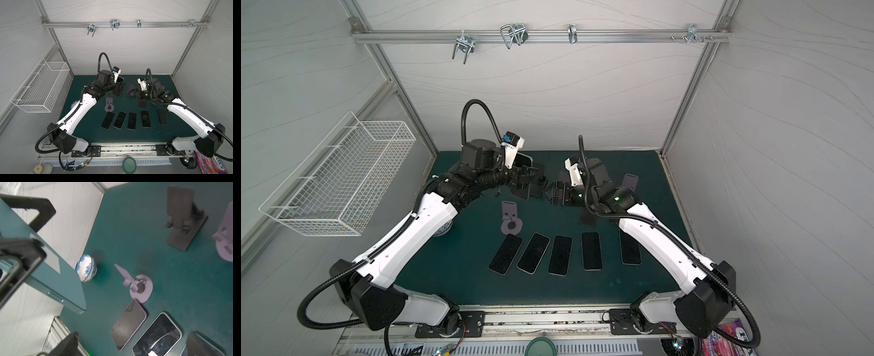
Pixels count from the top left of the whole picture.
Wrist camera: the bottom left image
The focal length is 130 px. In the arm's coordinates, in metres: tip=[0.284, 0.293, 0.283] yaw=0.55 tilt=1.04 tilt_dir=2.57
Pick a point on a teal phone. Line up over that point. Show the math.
Teal phone: pixel (10, 227)
Going straight down, the gripper lands at: (199, 330)
Error right in the picture ≈ -0.062 m
Error up in the picture ≈ 0.078 m
Picture right, in the arm's axes = (cos(yaw), sin(yaw)) = (cos(0.55), sin(0.55)) = (0.853, 0.523)
Picture up, in the arm's axes = (-sin(yaw), cos(yaw)) = (-0.523, 0.853)
Move = error right × picture right + error up × picture up = -0.062 × (0.853, 0.523) + 0.078 × (-0.523, 0.853) = (-0.094, 0.034) m
New position = tip + move = (0.284, 0.293) + (-0.094, 0.034) = (0.190, 0.327) m
Length of the move = √((-0.094)² + 0.034²) = 0.100 m
Lined up already (within 0.02 m)? 0.100 ≥ 0.02, so no
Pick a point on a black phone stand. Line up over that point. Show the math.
Black phone stand: pixel (183, 218)
Going straight down, the gripper lands at: (199, 330)
Error right in the picture ≈ 0.029 m (measured parallel to the ground, though from here the point appears left of the landing spot)
Error up in the picture ≈ 0.235 m
Picture right, in the arm's axes = (cos(yaw), sin(yaw)) = (cos(0.55), sin(0.55)) = (0.853, 0.523)
Picture up, in the arm's axes = (-sin(yaw), cos(yaw)) = (-0.523, 0.853)
Move = error right × picture right + error up × picture up = 0.029 × (0.853, 0.523) + 0.235 × (-0.523, 0.853) = (-0.098, 0.216) m
New position = tip + move = (0.284, 0.293) + (-0.098, 0.216) = (0.186, 0.509) m
Length of the move = √((-0.098)² + 0.216²) = 0.237 m
Lined up already (within 0.02 m)? 0.237 ≥ 0.02, so no
